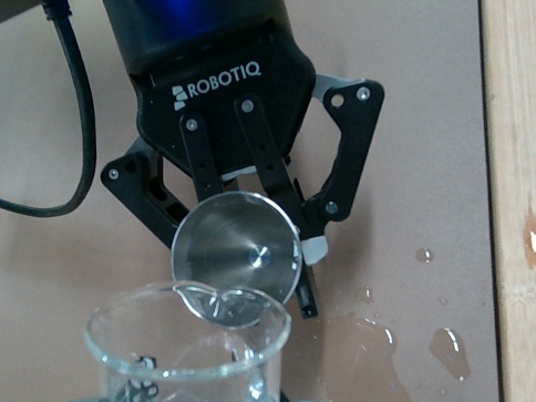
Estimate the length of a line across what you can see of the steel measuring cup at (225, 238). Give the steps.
True size ≈ 4.8 cm
Endpoints: (177, 227), (303, 256)
Apparent size = √((303 - 177)² + (256 - 227)²) = 129 px
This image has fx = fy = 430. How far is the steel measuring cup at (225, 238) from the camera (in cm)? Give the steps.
Distance = focal length · true size / apparent size = 430 · 4.8 / 129 = 16.0 cm
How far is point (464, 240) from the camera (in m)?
0.25
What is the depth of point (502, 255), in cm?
22.1
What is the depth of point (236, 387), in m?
0.11
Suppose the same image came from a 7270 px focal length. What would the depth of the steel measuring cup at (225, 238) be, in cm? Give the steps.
Distance = focal length · true size / apparent size = 7270 · 4.8 / 129 = 270.5 cm
